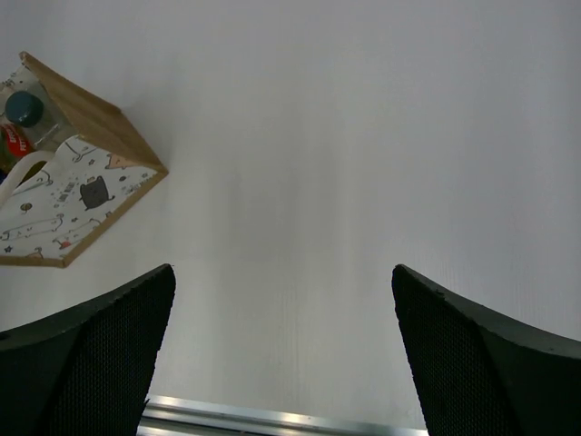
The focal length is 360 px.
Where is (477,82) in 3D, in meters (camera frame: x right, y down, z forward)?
(0.237, -0.176, 0.447)

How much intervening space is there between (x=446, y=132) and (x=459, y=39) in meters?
0.127

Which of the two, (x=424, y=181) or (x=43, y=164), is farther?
(x=424, y=181)

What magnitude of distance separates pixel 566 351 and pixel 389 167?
16.06 inches

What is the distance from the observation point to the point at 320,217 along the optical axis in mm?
465

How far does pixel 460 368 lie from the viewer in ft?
0.296

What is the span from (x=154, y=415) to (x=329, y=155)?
16.60 inches

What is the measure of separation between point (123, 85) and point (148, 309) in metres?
0.541

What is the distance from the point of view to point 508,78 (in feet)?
1.442

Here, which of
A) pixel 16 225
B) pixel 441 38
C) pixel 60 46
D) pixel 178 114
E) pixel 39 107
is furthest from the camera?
pixel 60 46

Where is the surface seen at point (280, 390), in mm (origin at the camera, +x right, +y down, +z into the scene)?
(-13, 213, 446)

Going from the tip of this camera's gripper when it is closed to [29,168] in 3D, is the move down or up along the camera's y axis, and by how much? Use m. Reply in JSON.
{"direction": "up", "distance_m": 0.072}

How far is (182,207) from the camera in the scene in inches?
19.94

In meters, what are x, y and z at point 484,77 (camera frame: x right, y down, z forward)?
(0.246, -0.182, 0.446)

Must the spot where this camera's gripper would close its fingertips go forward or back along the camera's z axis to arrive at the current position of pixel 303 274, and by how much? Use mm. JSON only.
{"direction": "forward", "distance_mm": 310}

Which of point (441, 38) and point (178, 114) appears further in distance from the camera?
point (178, 114)

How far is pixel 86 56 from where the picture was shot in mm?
577

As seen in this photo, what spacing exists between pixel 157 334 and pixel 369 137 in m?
0.399

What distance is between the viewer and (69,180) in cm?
41.2

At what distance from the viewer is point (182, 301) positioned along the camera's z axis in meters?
0.488

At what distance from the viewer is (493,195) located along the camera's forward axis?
42.6 centimetres

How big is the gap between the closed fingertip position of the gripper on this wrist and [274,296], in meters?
0.325

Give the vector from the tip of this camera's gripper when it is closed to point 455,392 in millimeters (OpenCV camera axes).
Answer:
(47, 25, -56)

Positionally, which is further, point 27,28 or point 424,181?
point 27,28

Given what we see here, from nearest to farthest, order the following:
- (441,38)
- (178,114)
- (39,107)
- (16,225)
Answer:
1. (39,107)
2. (16,225)
3. (441,38)
4. (178,114)

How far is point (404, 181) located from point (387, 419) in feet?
0.944

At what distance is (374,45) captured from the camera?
481 mm
